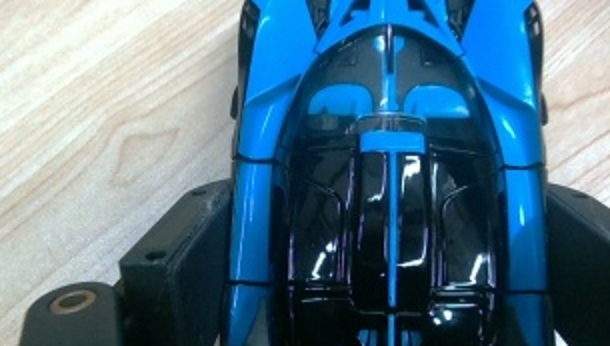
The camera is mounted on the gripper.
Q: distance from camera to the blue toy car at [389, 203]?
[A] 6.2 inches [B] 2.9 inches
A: B
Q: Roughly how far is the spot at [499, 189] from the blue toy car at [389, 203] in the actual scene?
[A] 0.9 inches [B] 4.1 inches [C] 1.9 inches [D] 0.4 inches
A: A
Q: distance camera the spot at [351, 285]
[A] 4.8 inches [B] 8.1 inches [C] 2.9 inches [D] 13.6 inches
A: C
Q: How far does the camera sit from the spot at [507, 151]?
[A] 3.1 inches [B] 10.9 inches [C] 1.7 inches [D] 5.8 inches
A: A
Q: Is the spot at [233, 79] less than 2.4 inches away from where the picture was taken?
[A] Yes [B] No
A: B
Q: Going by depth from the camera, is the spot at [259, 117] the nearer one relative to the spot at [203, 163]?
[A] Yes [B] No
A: A
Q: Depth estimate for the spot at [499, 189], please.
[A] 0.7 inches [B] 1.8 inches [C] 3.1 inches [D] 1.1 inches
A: C
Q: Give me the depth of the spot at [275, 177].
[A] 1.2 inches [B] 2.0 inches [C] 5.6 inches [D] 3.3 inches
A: D
